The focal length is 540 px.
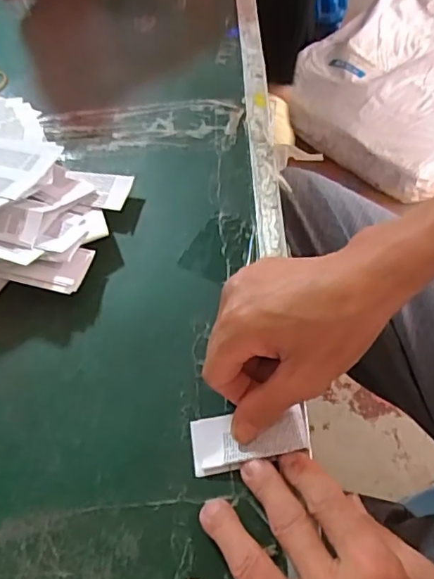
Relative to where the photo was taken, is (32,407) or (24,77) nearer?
(32,407)

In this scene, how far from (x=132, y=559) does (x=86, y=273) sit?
0.195 m

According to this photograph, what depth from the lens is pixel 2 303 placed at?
0.409 meters

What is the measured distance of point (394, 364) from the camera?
463 millimetres

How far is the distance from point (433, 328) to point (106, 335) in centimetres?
26.9

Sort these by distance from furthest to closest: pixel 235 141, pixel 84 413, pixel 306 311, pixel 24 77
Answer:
pixel 24 77
pixel 235 141
pixel 84 413
pixel 306 311

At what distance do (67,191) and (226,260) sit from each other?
13.8cm

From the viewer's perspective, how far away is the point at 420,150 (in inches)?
49.45

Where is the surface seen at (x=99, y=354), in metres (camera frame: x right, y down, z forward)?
(-0.079, 0.046, 0.383)

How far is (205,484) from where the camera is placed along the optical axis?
32.3 cm

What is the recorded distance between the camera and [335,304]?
0.287 metres

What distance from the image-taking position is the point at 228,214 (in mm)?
435

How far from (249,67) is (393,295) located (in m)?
0.329

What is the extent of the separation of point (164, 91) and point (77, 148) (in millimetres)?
97

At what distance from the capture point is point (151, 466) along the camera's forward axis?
335 mm

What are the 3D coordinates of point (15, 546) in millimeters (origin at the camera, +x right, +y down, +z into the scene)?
(-114, 149, 318)

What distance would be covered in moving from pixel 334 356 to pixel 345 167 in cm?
121.2

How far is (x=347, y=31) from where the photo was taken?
146.5 centimetres

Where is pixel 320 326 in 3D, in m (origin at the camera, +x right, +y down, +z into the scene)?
(0.057, 0.021, 0.291)

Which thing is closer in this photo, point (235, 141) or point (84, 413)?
point (84, 413)

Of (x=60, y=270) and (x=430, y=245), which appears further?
(x=60, y=270)

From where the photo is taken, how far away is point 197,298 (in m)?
0.396

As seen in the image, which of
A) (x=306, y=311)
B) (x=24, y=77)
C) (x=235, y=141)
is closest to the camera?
(x=306, y=311)
